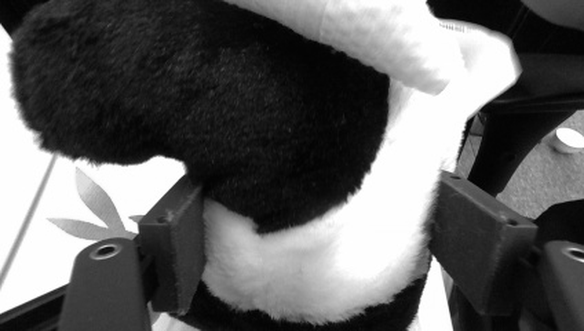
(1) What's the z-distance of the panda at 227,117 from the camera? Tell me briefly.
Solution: The z-distance from the camera to the panda at 227,117 is 8.6 cm.
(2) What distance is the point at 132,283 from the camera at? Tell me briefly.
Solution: The distance between the lens and the point at 132,283 is 5.5 cm.
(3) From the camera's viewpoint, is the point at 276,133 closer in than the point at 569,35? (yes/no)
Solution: yes
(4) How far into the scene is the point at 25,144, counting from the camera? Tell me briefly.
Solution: The point at 25,144 lies at roughly 26.5 cm from the camera.
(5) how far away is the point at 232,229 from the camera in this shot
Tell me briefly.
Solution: The camera is separated from the point at 232,229 by 8.1 cm.
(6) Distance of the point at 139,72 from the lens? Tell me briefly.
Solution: The camera is separated from the point at 139,72 by 8.2 cm.
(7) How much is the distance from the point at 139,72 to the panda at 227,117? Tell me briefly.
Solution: From the point at 139,72 to the panda at 227,117 it is 2.7 cm.
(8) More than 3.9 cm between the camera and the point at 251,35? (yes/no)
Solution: yes
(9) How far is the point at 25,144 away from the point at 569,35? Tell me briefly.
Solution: distance from the point at 25,144 to the point at 569,35 is roughly 63.1 cm
